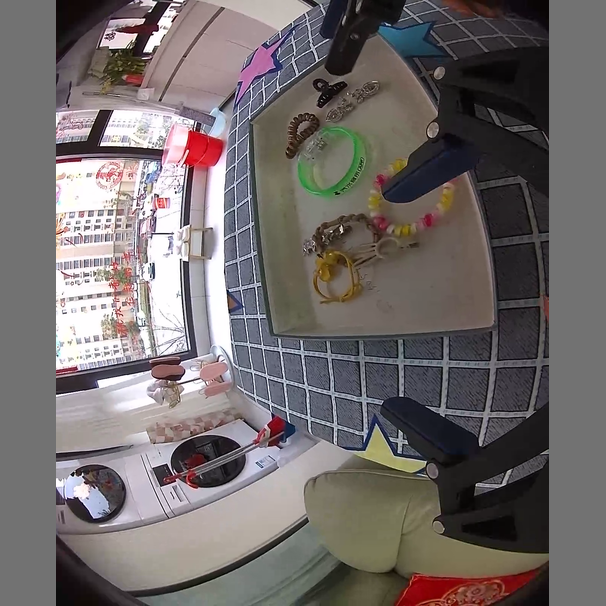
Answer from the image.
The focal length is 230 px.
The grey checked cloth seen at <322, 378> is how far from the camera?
That's 25 cm.
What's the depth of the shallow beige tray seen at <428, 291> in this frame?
16 cm from the camera.
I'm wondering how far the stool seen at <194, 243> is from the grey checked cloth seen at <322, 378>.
Around 172 cm, point to point.
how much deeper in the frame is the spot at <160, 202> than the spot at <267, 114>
by 126 cm
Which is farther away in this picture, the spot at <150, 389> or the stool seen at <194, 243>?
The stool seen at <194, 243>.
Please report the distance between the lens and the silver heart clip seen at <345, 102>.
The depth is 17 cm.
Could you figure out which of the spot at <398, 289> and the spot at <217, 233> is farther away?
The spot at <217, 233> is further away.
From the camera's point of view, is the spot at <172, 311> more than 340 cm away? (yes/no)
no
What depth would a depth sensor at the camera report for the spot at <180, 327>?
The camera is 172 cm from the spot at <180, 327>.
